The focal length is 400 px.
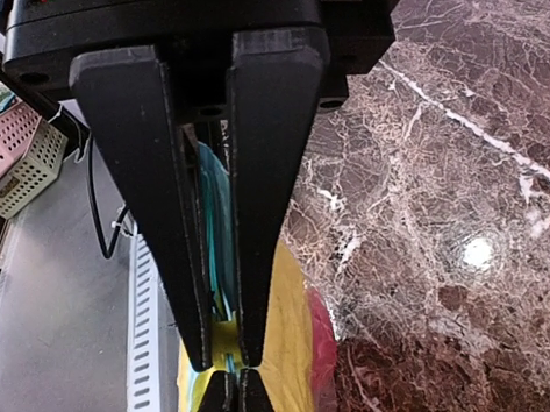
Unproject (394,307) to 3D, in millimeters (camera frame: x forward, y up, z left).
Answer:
(224, -60, -71)

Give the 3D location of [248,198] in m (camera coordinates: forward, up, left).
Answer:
(0.080, 0.002, 0.005)

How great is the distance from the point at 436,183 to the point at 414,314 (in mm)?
90

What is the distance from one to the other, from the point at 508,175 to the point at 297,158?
20.6 cm

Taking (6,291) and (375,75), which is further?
(6,291)

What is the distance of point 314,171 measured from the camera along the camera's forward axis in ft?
1.05

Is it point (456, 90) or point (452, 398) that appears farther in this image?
point (456, 90)

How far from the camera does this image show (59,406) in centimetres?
32.3

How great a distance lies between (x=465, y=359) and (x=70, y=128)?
715 millimetres

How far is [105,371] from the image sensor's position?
1.043ft

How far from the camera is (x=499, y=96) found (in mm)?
257

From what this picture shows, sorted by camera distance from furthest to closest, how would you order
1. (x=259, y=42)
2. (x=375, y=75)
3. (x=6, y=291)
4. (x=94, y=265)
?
(x=6, y=291) → (x=94, y=265) → (x=375, y=75) → (x=259, y=42)

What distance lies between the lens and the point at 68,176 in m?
0.63

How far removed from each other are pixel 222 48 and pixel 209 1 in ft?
0.04

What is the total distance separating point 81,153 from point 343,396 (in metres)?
0.62

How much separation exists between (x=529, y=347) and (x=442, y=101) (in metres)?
0.19

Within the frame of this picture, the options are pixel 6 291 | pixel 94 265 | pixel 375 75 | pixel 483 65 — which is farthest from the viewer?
pixel 6 291

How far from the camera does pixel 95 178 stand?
0.55 metres

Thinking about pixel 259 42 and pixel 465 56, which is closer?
pixel 259 42

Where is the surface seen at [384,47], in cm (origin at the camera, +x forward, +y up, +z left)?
(10.1, 4.3, -3.1)

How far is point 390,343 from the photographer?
21.4cm

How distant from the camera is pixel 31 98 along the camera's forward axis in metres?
0.59

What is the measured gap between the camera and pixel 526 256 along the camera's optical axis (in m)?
0.19
